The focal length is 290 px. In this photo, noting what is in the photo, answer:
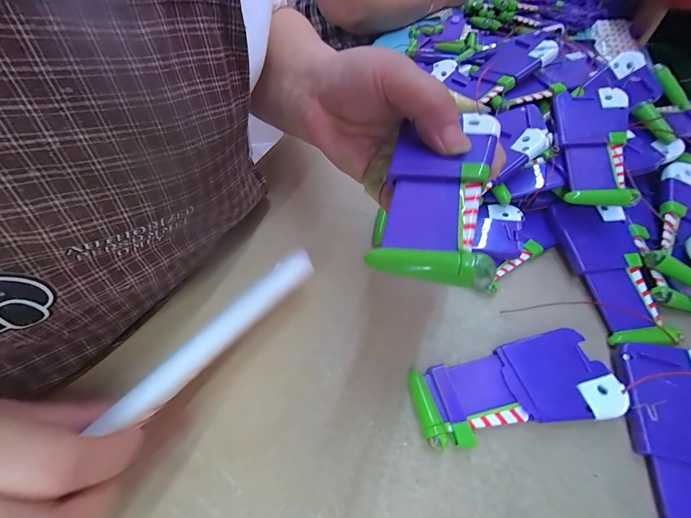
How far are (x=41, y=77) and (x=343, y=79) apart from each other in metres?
0.132

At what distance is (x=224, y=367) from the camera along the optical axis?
19.7cm

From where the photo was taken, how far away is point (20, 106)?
0.112 meters

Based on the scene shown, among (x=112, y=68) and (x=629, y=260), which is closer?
(x=112, y=68)

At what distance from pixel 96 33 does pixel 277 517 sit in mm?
241

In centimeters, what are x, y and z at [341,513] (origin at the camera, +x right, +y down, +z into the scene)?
(-0.2, 13.5, 15.4)

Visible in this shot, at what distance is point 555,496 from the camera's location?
15.7 centimetres

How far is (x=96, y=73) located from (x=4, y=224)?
7.1cm

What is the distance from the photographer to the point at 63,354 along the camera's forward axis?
18.5 centimetres

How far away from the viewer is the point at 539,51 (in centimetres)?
28.7

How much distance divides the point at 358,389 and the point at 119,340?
0.577 feet

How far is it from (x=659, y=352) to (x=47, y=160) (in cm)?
33.8

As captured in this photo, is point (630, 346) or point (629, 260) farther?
point (629, 260)

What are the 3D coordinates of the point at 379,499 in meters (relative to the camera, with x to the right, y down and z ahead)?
(0.018, 0.130, 0.157)

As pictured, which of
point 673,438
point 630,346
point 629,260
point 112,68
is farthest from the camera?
point 629,260

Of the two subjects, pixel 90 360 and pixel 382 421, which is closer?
pixel 382 421

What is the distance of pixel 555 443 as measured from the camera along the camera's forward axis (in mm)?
170

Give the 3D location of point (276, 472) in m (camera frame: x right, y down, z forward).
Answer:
(-0.039, 0.122, 0.167)

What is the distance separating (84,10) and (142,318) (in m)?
0.185

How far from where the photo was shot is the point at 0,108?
109mm

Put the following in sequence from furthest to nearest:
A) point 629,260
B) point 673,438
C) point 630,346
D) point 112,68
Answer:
point 629,260 > point 630,346 > point 673,438 > point 112,68

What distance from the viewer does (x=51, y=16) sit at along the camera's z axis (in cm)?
10.8

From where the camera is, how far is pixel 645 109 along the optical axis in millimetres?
255
